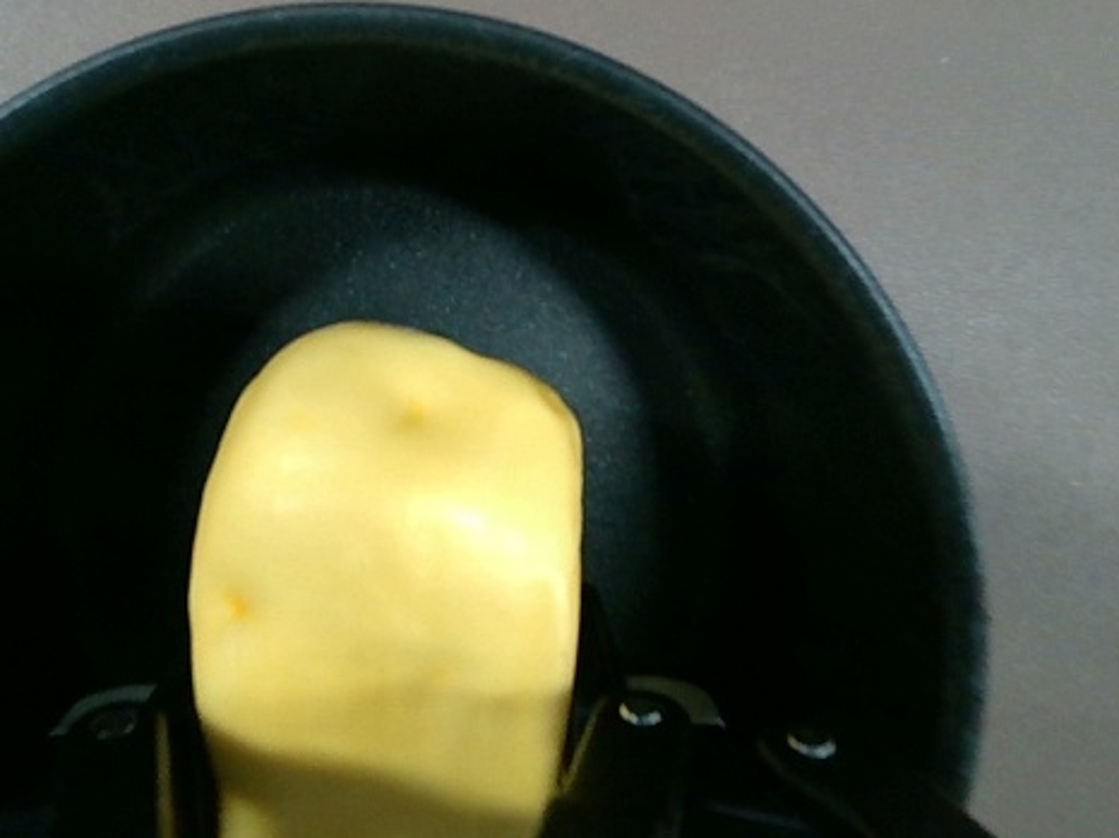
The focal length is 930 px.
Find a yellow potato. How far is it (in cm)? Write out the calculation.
Location: (390, 589)
Opposite edges: (190, 594), (579, 594)
Apparent size = 579 - 190 = 389 px
Real size ~ 5.0 cm
Distance = focal length * real size / apparent size = 930 * 5.0 / 389 = 12.0 cm
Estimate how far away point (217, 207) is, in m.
0.20
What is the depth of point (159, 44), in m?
0.12
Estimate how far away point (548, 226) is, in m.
0.20
